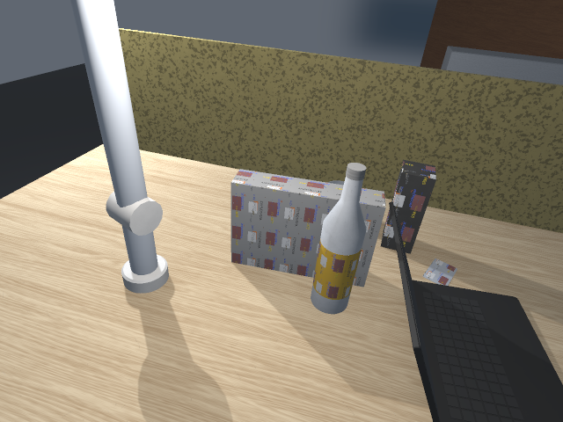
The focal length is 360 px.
Which is further off, the box at (292,221) or the bottle at (340,246)? Reply in plain English.
=> The box, I'd say.
Which of the two, point (275,206) or the card at (440,272), is further from the camera? Reply in plain English.
=> The card at (440,272), by depth.
What's farther from the viewpoint: point (550,382) or point (497,326)? Reply in plain English.
=> I think point (497,326).
The bottle at (340,246) from point (378,245), distance? Reply in plain English.
=> Roughly 32.0 cm.
For the log: distance between the card at (440,272) and the box at (292,221)? Reply in plain English.
=> It comes to 38.0 cm.
Is point (121,202) in excess of 33 cm from the lens? Write 1 for yes and 0 for no.
=> 1
Can you tell how far point (378,245) is from the camera? Reply in plain English.
=> The depth is 90.2 cm.
